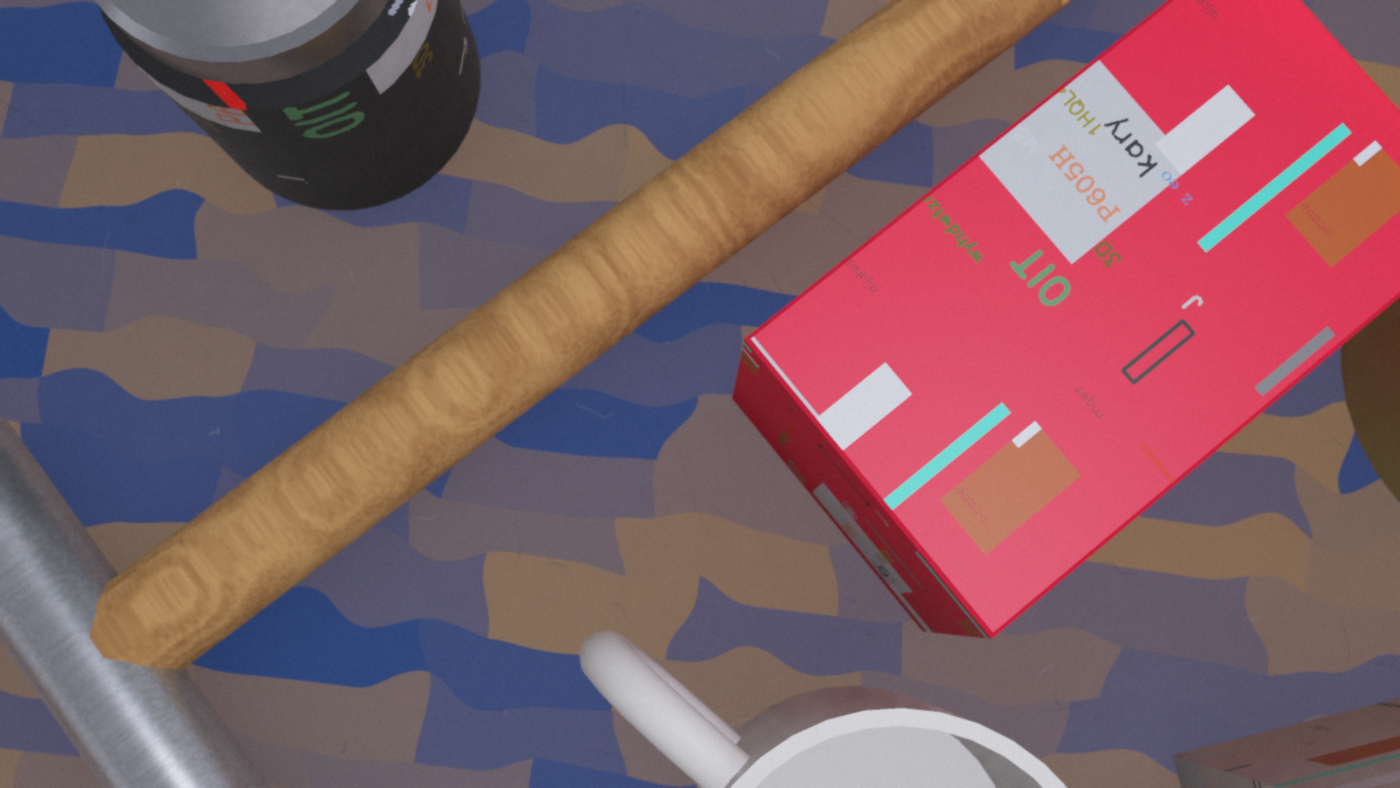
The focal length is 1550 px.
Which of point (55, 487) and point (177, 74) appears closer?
point (177, 74)

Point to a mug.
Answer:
(804, 729)

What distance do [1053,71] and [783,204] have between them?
0.077 meters

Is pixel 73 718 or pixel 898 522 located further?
pixel 73 718

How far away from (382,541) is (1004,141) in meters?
0.164

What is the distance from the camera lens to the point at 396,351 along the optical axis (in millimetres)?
355

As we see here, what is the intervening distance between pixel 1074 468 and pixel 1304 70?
0.085m

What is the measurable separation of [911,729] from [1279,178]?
0.141 m

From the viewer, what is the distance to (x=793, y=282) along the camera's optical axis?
358mm

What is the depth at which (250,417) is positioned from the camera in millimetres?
353

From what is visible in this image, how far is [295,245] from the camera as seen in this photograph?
35.8 centimetres

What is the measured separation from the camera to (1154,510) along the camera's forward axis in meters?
0.351

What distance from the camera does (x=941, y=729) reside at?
26.8 cm

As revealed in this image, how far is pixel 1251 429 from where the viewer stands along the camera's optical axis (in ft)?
1.161

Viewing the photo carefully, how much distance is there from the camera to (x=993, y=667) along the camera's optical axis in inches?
13.63

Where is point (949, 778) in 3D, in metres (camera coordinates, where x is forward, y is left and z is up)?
(0.339, -0.055, -0.084)

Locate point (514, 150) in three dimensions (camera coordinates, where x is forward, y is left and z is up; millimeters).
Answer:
(362, 43, 57)

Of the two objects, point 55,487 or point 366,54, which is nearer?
point 366,54
